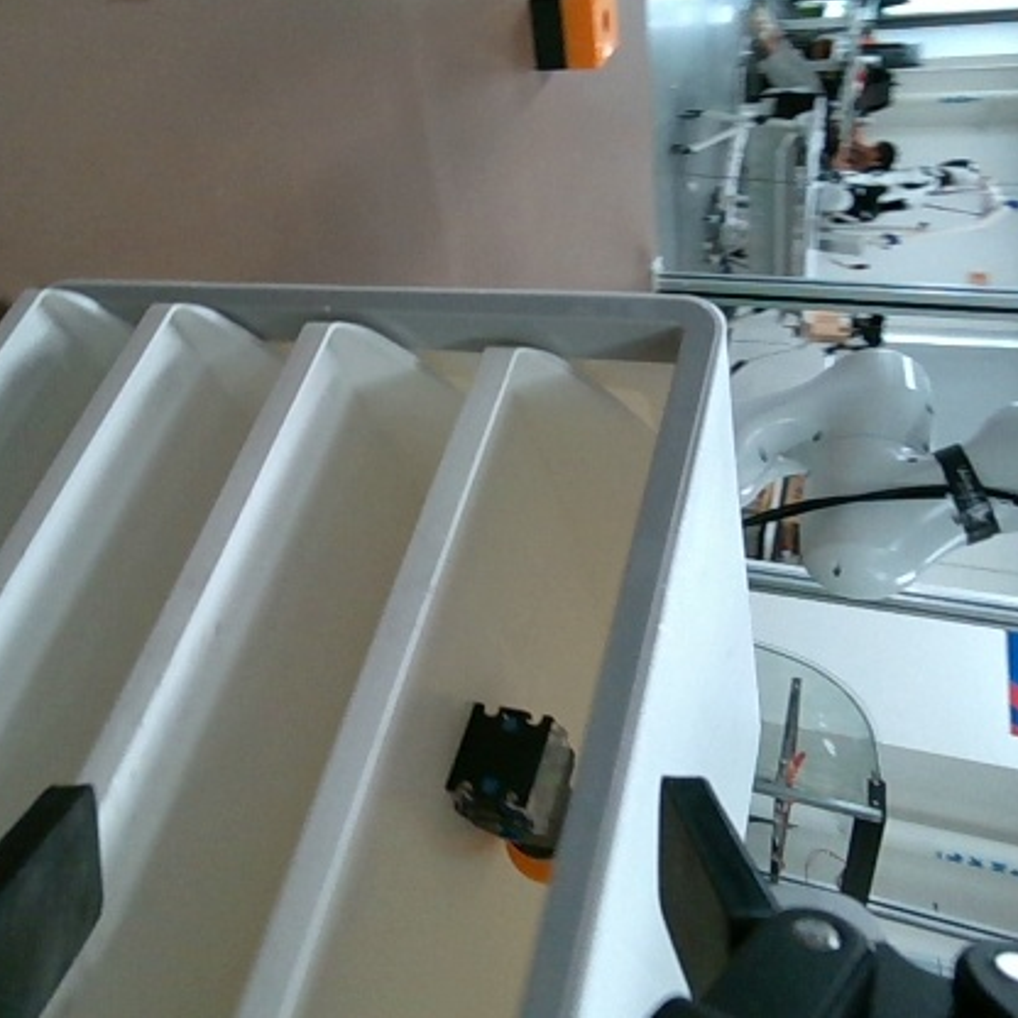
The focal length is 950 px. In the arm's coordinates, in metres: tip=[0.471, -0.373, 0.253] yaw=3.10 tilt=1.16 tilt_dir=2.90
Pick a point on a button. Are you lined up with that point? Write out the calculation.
Button: at (510, 776)
Spot straight below the gripper: left of the image
Error right in the image ~ 0.126 m
Error up in the image ~ -0.083 m
Image right, in the arm's axes = (cos(yaw), sin(yaw)) = (cos(3.10), sin(3.10)) = (-0.999, 0.042)
Image up, in the arm's axes = (-sin(yaw), cos(yaw)) = (-0.042, -0.999)
Move = error right * image right + error up * image up = 0.126 * (-0.999, 0.042) + (-0.083) * (-0.042, -0.999) = (-0.122, 0.088) m
New position = tip + move = (0.471, -0.373) + (-0.122, 0.088) = (0.349, -0.285) m
Length of the move = sqrt((-0.122)**2 + 0.088**2) = 0.150 m
Lined up (within 0.02 m)? 0.150 >= 0.02, so no
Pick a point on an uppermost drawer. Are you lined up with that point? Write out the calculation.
Uppermost drawer: at (461, 654)
Spot straight below the gripper: left of the image
Error right in the image ~ 0.123 m
Error up in the image ~ -0.041 m
Image right, in the arm's axes = (cos(yaw), sin(yaw)) = (cos(3.10), sin(3.10)) = (-0.999, 0.042)
Image up, in the arm's axes = (-sin(yaw), cos(yaw)) = (-0.042, -0.999)
Move = error right * image right + error up * image up = 0.123 * (-0.999, 0.042) + (-0.041) * (-0.042, -0.999) = (-0.121, 0.046) m
New position = tip + move = (0.471, -0.373) + (-0.121, 0.046) = (0.350, -0.327) m
Length of the move = sqrt((-0.121)**2 + 0.046**2) = 0.129 m
Lined up (within 0.02 m)? 0.129 >= 0.02, so no
